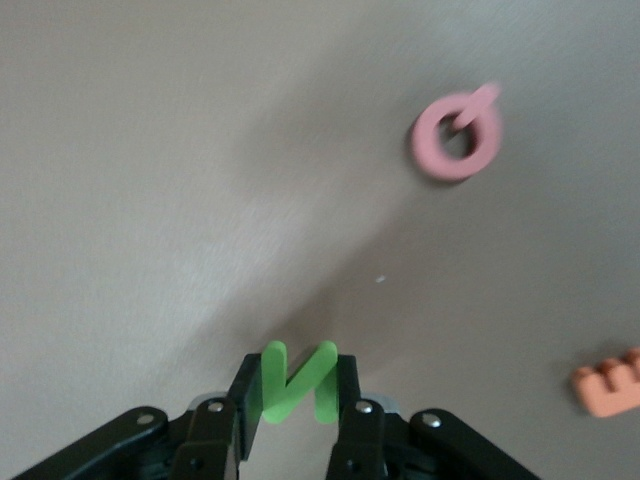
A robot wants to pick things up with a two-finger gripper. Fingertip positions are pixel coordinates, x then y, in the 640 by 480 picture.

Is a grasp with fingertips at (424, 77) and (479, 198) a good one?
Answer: Yes

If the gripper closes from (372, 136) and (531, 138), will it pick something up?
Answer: Yes

